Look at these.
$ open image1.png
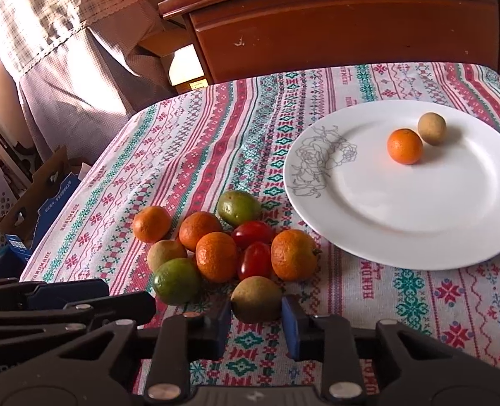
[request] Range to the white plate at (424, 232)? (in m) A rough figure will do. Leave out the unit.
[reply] 0.17
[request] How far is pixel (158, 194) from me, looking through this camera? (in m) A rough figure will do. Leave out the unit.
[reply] 0.30
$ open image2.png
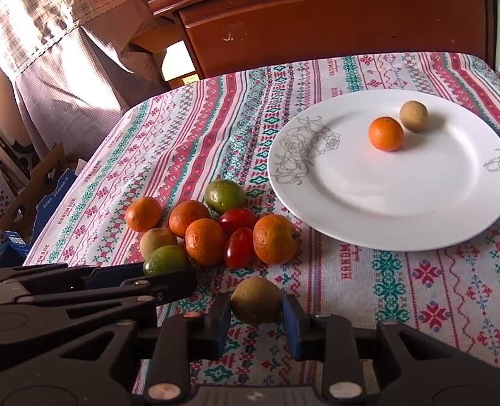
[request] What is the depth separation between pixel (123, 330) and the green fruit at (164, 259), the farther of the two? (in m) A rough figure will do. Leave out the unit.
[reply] 0.12
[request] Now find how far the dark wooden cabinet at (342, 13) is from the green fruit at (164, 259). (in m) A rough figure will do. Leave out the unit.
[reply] 0.37
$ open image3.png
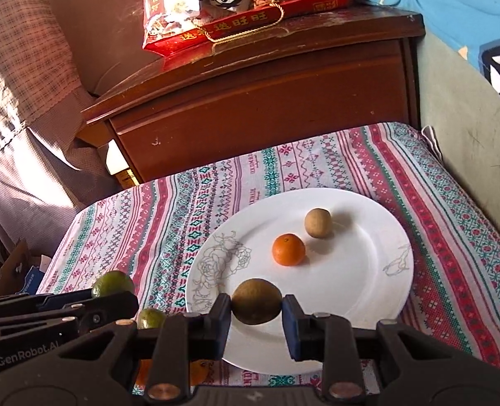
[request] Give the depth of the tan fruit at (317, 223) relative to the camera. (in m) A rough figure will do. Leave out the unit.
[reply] 0.28
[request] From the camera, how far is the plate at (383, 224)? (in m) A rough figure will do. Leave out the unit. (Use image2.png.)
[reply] 0.18
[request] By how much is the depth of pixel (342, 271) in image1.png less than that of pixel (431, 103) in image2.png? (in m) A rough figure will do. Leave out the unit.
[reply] 0.08
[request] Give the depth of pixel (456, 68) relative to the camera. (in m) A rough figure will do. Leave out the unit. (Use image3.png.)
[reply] 0.24
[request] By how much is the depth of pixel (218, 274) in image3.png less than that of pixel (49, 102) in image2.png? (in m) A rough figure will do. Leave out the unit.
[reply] 0.26
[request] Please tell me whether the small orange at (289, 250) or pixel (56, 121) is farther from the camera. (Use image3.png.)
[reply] pixel (56, 121)
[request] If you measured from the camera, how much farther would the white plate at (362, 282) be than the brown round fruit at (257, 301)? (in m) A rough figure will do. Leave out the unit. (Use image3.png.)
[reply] 0.10
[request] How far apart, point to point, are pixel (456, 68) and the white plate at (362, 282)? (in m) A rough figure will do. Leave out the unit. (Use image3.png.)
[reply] 0.24
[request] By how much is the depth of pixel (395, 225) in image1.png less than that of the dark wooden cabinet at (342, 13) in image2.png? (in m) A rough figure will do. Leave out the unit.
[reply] 0.15
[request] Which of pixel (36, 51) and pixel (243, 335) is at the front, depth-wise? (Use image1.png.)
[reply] pixel (243, 335)
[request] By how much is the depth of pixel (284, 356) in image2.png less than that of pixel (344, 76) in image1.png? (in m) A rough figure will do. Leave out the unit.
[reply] 0.22
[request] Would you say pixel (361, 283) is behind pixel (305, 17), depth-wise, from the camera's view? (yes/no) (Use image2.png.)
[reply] no
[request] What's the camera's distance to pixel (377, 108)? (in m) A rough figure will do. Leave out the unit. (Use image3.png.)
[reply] 0.39
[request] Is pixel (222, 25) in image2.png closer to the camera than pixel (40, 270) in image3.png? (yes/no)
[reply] yes
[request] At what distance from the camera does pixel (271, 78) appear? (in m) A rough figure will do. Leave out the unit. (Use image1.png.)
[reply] 0.39
